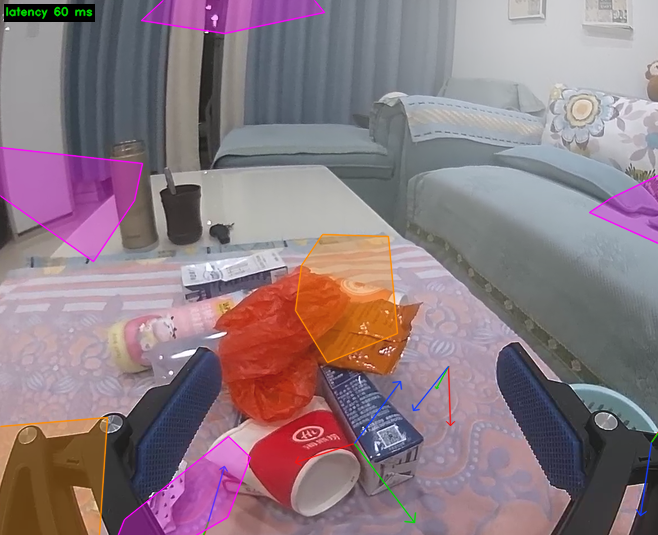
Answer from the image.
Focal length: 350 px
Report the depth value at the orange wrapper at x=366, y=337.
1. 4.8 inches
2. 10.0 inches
2
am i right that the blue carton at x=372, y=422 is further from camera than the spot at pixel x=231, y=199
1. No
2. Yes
1
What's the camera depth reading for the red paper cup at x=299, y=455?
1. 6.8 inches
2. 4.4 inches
1
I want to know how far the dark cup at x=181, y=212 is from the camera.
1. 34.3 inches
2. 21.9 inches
2
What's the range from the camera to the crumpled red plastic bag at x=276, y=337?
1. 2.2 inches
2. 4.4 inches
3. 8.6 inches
3
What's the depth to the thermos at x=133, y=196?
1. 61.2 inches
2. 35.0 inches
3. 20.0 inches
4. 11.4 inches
3
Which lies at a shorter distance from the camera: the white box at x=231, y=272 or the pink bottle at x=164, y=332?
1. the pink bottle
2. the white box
1
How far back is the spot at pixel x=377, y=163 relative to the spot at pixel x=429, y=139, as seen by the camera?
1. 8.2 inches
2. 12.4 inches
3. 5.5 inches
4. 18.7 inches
1
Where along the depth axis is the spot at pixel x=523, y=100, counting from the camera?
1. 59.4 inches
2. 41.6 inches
1
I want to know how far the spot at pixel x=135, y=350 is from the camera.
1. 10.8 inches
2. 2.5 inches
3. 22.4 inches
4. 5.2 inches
1
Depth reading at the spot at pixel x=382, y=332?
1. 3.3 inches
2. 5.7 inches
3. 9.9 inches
3
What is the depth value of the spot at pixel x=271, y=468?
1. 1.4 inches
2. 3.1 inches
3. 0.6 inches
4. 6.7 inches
4
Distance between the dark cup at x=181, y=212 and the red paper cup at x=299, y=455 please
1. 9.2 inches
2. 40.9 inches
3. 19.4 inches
3
